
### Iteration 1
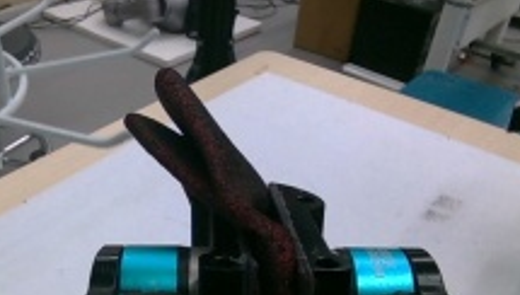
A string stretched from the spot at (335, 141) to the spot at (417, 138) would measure 0.10 m.
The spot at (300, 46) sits 2.56 m from the camera.

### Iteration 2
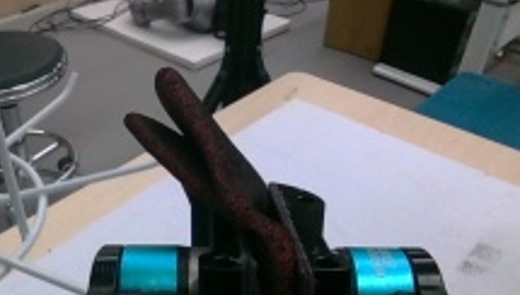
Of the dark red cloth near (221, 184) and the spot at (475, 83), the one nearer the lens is the dark red cloth near (221, 184).
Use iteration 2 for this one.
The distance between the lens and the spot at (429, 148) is 0.68 m.

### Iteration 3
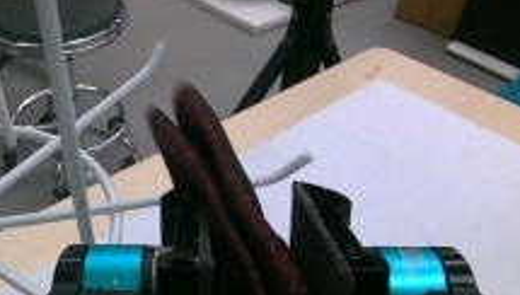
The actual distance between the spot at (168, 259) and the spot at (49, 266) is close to 0.34 m.
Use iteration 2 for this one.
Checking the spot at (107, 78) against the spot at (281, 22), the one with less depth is the spot at (107, 78).

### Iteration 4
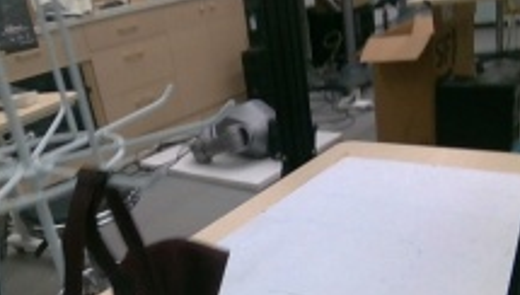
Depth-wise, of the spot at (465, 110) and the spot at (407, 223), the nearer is the spot at (407, 223).
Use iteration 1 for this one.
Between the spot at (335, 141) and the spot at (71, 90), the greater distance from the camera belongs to the spot at (71, 90).
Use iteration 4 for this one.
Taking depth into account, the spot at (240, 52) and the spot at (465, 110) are 1.77 m apart.
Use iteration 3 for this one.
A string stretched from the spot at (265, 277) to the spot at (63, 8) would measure 1.18 m.
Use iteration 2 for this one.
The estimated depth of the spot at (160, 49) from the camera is 2.29 m.
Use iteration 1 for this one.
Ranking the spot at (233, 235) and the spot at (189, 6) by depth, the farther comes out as the spot at (189, 6).
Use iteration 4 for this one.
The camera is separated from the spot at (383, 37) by 2.40 m.
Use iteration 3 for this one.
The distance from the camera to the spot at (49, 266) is 0.37 m.
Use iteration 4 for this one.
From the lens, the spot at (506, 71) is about 3.34 m away.
